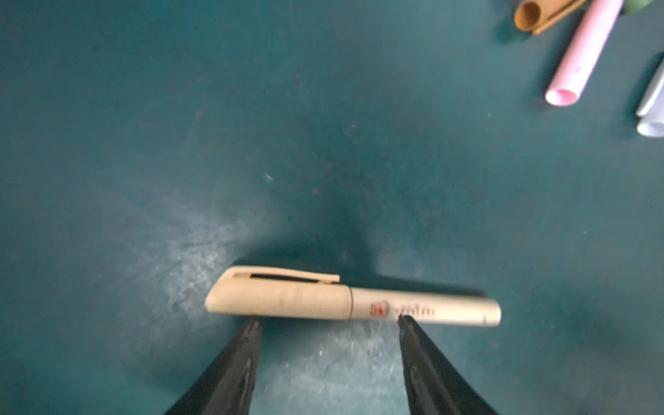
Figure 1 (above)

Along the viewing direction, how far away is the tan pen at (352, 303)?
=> ~9.9 cm
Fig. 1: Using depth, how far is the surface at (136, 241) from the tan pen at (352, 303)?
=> ~9.2 cm
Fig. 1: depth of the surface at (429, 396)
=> ~7.2 cm
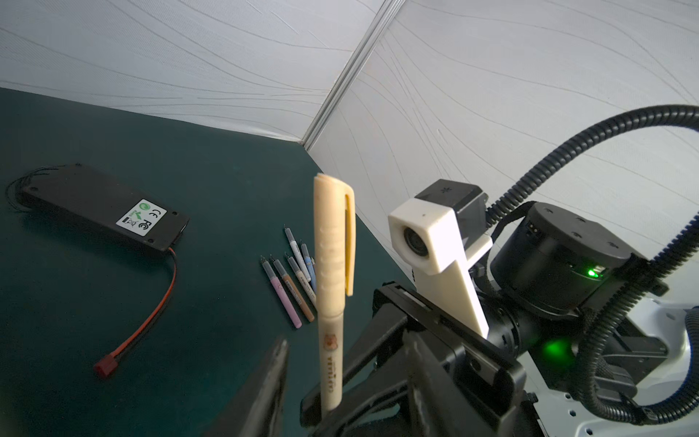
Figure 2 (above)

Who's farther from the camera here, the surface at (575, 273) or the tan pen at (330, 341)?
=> the surface at (575, 273)
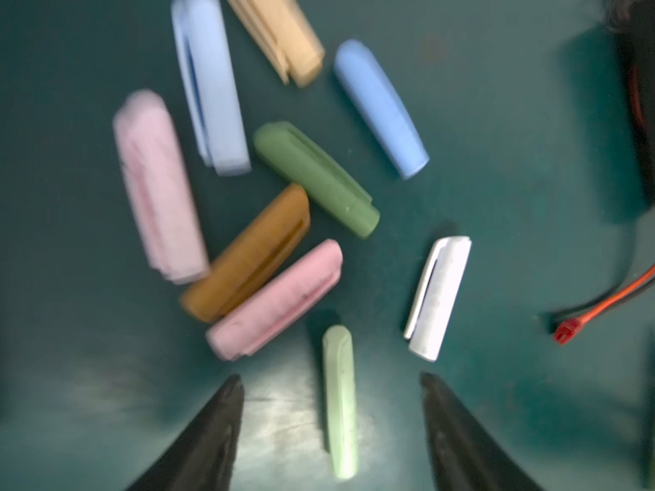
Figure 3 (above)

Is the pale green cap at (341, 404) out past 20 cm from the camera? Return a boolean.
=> false
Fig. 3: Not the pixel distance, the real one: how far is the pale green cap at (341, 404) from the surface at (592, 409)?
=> ~19.5 cm
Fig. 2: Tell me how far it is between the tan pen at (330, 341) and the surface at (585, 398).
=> ~20.7 cm
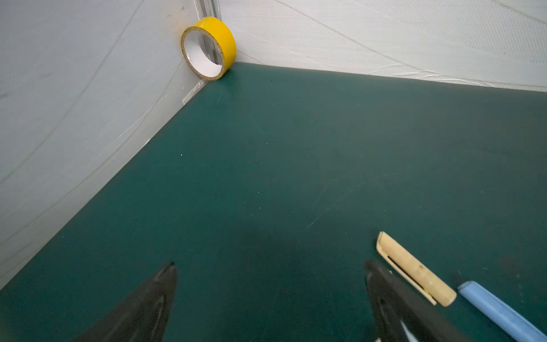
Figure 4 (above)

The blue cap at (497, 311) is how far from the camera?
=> ~13.1 cm
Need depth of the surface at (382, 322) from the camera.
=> ~8.3 cm
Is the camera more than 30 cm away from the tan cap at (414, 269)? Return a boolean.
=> false
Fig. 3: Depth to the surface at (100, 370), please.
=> ~10.0 cm
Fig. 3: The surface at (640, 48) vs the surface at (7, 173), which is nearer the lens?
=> the surface at (7, 173)
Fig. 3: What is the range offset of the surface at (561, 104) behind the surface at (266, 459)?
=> ~4.6 cm
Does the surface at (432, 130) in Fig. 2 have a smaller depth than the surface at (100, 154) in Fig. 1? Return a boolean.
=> false
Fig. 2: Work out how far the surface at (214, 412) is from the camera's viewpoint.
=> ~24.8 cm
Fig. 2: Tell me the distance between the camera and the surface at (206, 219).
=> ~39.7 cm
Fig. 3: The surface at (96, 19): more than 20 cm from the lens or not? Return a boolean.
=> false
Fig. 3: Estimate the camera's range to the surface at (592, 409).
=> ~18.9 cm
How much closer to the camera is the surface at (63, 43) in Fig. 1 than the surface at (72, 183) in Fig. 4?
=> 15.1 cm
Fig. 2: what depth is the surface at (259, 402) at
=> ~6.7 cm
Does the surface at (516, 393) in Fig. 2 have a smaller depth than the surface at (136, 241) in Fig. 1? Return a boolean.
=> false
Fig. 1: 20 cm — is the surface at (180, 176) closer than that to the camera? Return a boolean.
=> true
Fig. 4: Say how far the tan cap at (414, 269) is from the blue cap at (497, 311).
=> ~4.9 cm
